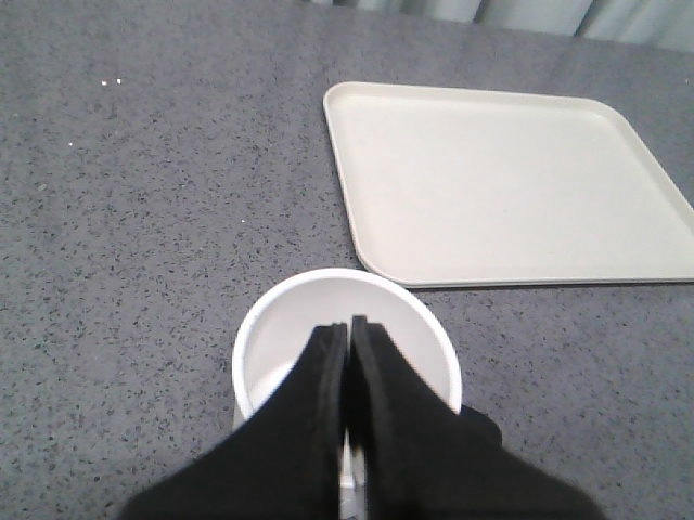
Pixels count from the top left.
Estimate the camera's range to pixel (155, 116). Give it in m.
0.404 m
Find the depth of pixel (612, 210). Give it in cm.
44.9 cm
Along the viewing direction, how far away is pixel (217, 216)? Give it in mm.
358 mm
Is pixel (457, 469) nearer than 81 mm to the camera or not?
Yes
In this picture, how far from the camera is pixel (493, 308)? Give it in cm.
36.1 cm
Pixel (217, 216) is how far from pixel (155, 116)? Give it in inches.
4.2 in
